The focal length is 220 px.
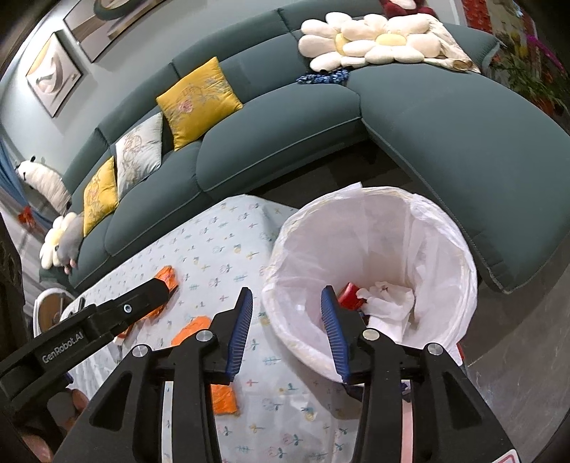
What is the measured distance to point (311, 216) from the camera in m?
0.317

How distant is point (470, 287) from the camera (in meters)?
0.171

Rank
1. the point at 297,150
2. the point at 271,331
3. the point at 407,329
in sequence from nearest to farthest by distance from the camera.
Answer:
1. the point at 271,331
2. the point at 407,329
3. the point at 297,150

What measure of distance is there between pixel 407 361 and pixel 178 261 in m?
0.448

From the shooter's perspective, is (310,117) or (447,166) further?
(310,117)

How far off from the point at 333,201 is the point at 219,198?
66.9 cm

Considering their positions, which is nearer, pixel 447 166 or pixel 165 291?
pixel 165 291

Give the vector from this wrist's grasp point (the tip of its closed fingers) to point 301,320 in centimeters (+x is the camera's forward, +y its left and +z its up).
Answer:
(14.9, -1.8, -7.0)

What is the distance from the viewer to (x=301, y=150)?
0.783 meters

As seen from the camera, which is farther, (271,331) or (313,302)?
(313,302)

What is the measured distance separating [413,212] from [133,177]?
1287mm

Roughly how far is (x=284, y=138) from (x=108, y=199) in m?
1.162

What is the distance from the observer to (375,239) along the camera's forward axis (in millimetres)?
370

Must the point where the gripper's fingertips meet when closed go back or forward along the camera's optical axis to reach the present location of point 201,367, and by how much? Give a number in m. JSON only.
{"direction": "back", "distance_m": 0.066}

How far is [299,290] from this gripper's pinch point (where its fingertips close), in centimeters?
19.7

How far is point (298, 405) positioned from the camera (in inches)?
7.83

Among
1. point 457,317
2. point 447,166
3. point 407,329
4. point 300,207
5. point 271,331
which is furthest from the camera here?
point 300,207

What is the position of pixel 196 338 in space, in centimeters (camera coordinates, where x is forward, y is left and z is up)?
(7.5, 3.5, -3.8)

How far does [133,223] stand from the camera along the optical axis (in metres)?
0.864

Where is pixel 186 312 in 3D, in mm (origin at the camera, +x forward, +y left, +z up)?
(339, 173, -125)

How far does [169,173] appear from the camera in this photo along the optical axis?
88.0 centimetres

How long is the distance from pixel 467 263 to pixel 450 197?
0.908 ft

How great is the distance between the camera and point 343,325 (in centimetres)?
8.7

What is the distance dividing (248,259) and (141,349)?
0.928 ft

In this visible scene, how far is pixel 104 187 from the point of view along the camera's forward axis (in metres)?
1.045

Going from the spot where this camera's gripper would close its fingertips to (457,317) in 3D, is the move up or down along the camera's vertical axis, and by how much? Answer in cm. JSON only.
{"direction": "down", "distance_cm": 4.2}

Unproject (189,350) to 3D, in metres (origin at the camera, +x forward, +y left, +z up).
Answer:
(0.069, 0.036, -0.041)
